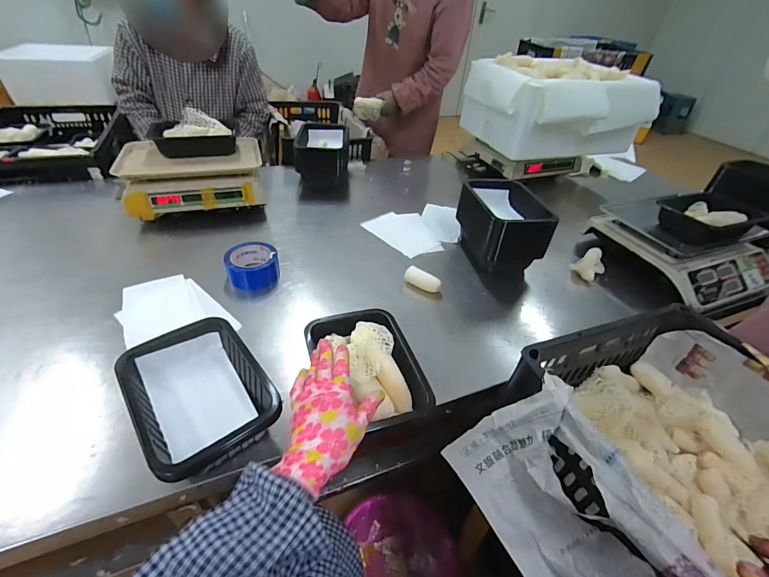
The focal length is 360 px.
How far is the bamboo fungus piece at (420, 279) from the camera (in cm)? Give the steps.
Edges: (405, 271), (440, 289)
Real size ≈ 8.6 cm
Size in the image = √((440 - 405)² + (289 - 271)²) = 39 px
Depth = focal length · real size / size in the image = 360 · 8.6 / 39 = 79.4 cm
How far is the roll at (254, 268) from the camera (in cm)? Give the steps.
Edges: (224, 267), (279, 267)
Real size ≈ 11.7 cm
Size in the image = 279 - 224 = 55 px
Depth = focal length · real size / size in the image = 360 · 11.7 / 55 = 76.6 cm
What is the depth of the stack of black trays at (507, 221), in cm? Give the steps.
Edges: (457, 219), (559, 219)
Real size ≈ 24.7 cm
Size in the image = 559 - 457 = 102 px
Depth = focal length · real size / size in the image = 360 · 24.7 / 102 = 87.2 cm
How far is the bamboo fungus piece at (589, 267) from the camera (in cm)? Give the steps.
Edges: (572, 271), (600, 248)
Real size ≈ 9.1 cm
Size in the image = √((600 - 572)² + (271 - 248)²) = 36 px
Depth = focal length · real size / size in the image = 360 · 9.1 / 36 = 91.0 cm
